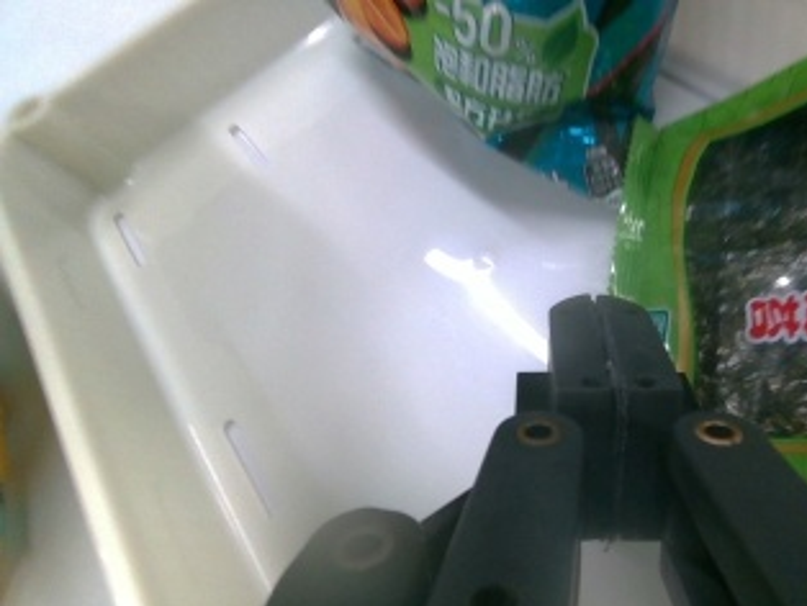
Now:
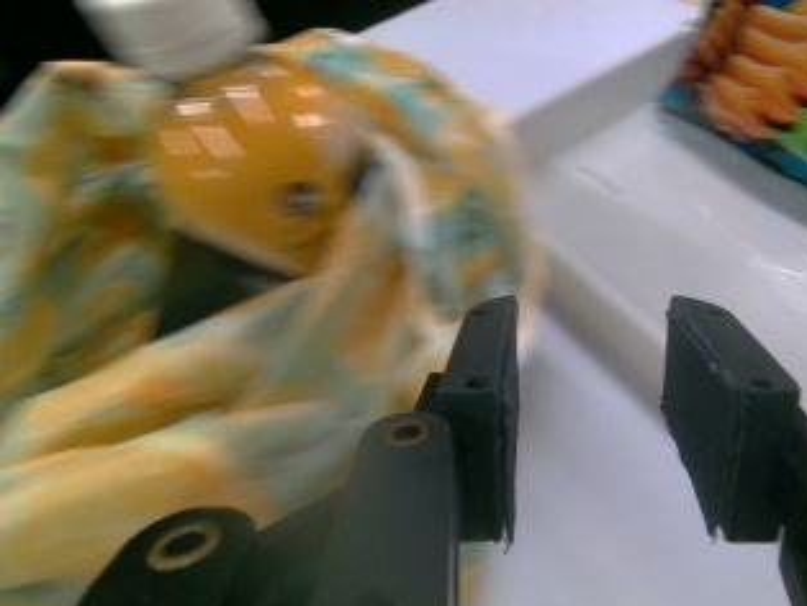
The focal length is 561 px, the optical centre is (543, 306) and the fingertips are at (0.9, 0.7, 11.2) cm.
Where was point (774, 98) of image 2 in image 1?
[379, 2]
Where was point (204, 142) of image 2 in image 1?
out of view
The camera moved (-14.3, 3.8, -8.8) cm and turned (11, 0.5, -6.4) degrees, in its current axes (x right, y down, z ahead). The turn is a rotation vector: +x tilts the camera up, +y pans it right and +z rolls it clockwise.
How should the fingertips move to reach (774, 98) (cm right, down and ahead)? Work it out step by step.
Match in image 1: (379, 2)
Lens distortion: small
Without the rotation = (379, 2) rotated by (-11, -0.5, 6.4) degrees = (414, 114)
Disparity in x = 414 - 774 = -360 px
Pixels from centre = 414 - 543 = -129 px
Depth = (focal length * move right - pixels from centre * move ahead) / disparity = (561 * (-14.3) - (-129) * (-8.8)) / (-360) = (-8022.3 - 1135.2) / (-360) = -9157.5 / (-360) = 25.4 cm
Right of the camera ≈ 10.6 cm
Down from the camera ≈ -9.5 cm
From the fingertips = (right, down, depth) - fingertips = (10.6, -9.5, 25.4) - (0.9, 0.7, 11.2) = (9.7, -10.2, 14.2) cm
Between the fingers? no
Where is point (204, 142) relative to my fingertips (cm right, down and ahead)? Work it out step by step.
Match in image 1: out of view, so can't triangulate
Depth ≈ 14.3 cm
Right of the camera ≈ -8.8 cm
Down from the camera ≈ -4.2 cm
From the fingertips = (right, down, depth) - fingertips = (-8.8, -4.2, 14.3) - (0.9, 0.7, 11.2) = (-9.7, -4.9, 3.1) cm
Between the fingers? no
